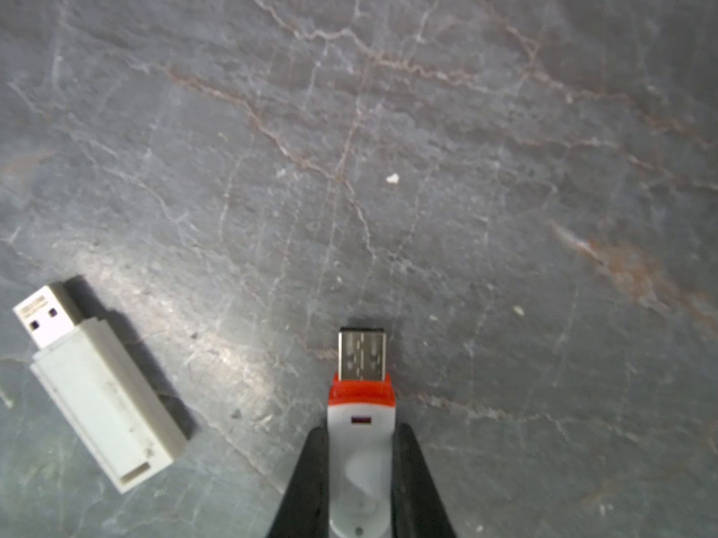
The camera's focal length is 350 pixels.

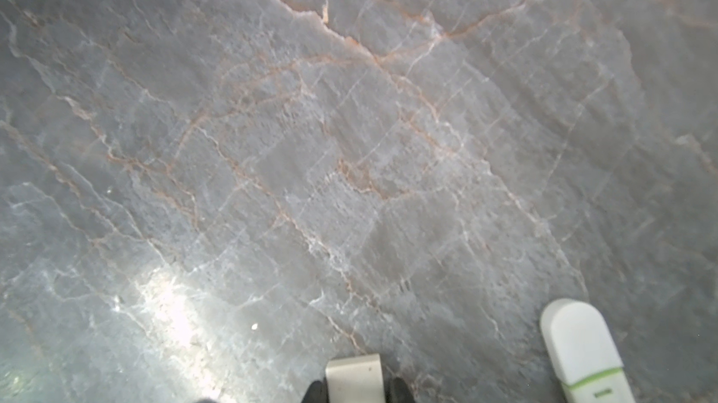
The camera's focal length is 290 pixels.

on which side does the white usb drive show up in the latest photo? Right
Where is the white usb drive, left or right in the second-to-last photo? Left
